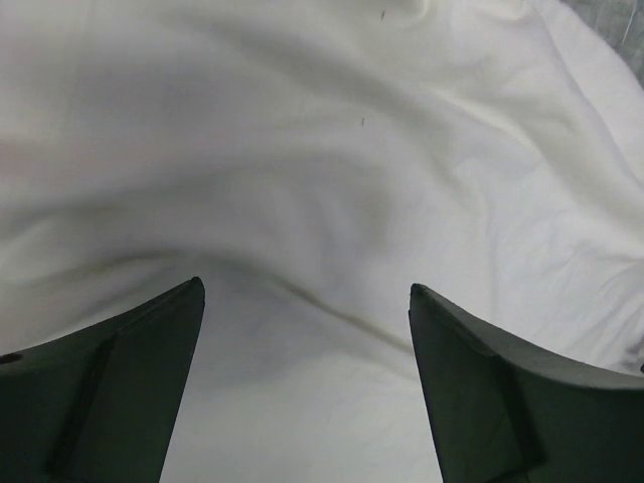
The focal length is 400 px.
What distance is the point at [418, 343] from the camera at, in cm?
13.9
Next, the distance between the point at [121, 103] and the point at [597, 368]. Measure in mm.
150
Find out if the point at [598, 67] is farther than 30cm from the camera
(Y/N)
N
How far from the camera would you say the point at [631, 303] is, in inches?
13.8
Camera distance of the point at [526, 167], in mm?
229
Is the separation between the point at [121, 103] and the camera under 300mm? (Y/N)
Y
